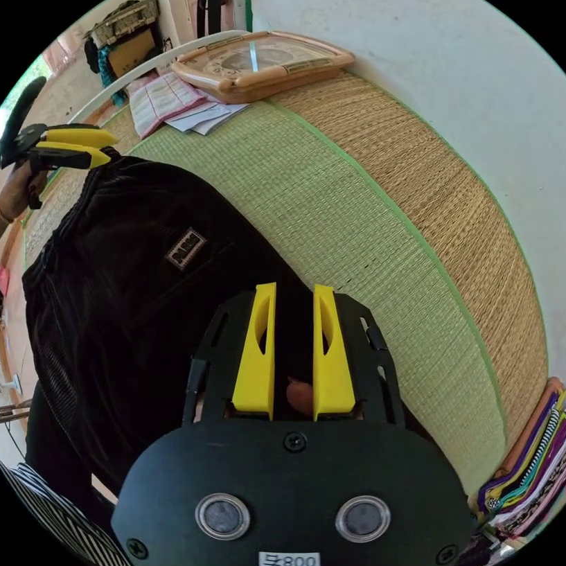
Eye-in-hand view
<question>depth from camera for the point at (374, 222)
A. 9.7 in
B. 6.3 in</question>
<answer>A. 9.7 in</answer>
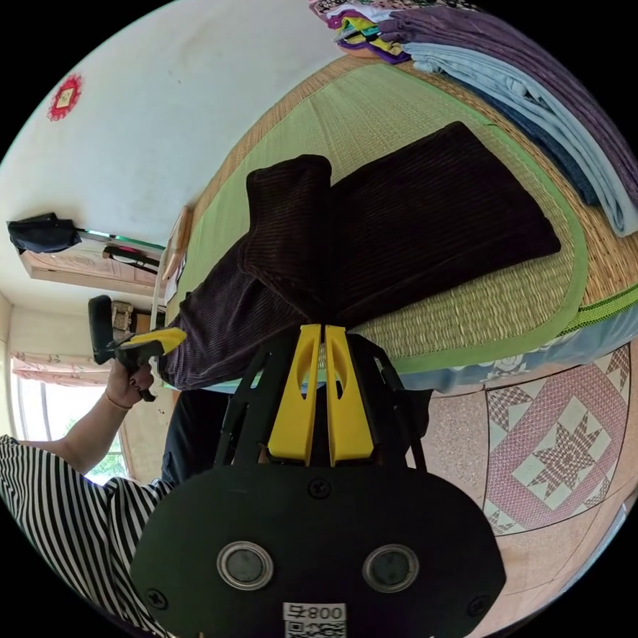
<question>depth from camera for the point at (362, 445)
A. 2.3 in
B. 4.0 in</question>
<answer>A. 2.3 in</answer>
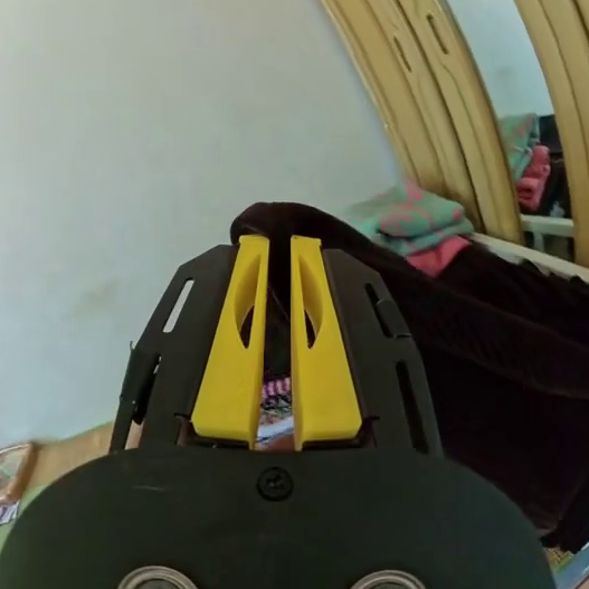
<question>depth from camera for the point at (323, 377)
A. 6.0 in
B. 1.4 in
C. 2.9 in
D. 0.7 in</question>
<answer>C. 2.9 in</answer>
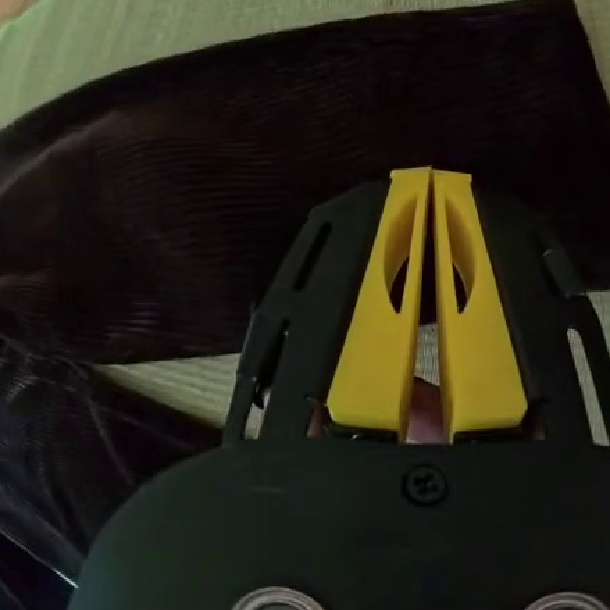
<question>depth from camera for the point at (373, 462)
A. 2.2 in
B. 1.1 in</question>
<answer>A. 2.2 in</answer>
